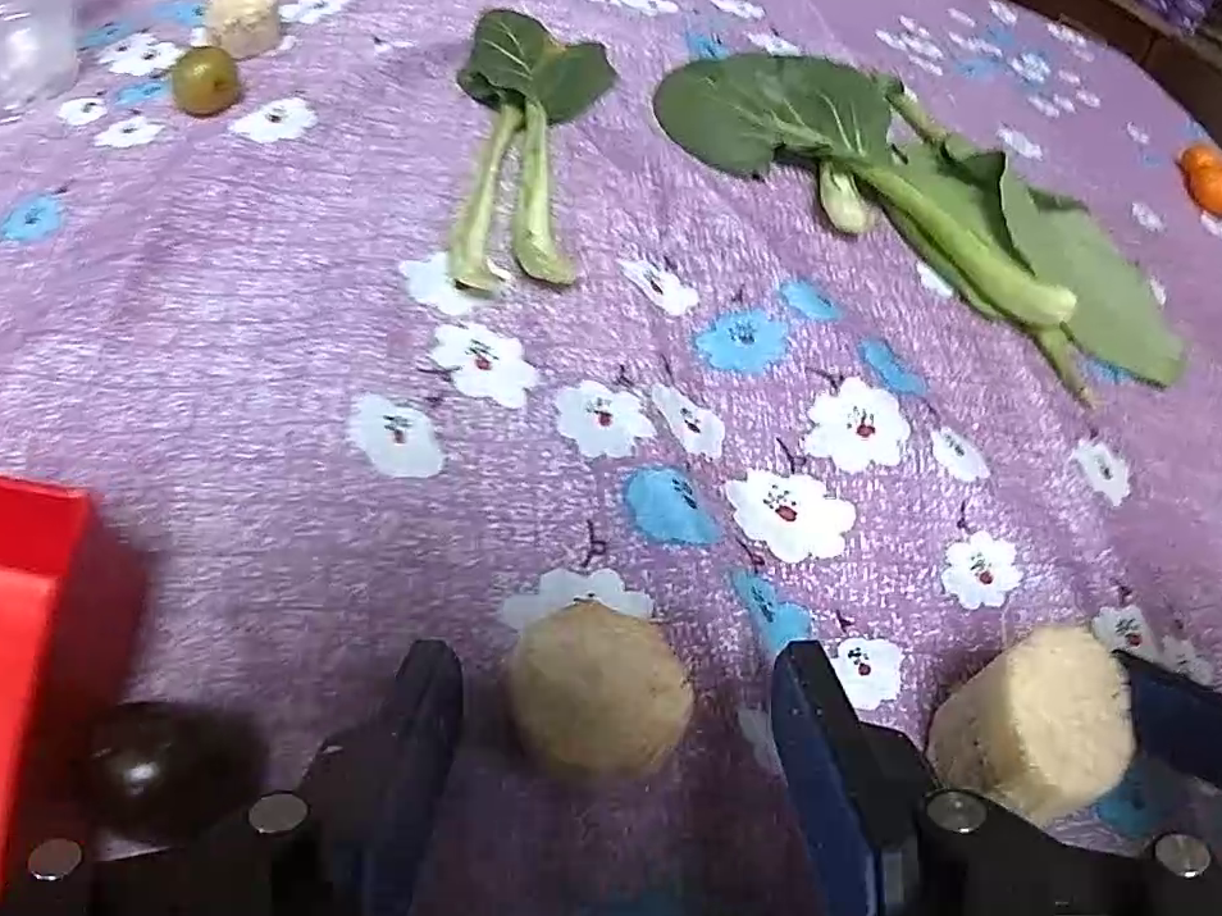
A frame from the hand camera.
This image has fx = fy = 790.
Compare the depth of the dark plum and the orange; which is closer to the camera? -> dark plum
What's farther from the viewpoint: the pale round chunk or the small green fruit? -> small green fruit
What width must the gripper clear to close on the pale round chunk (cm)? Digits only. -> 2.9
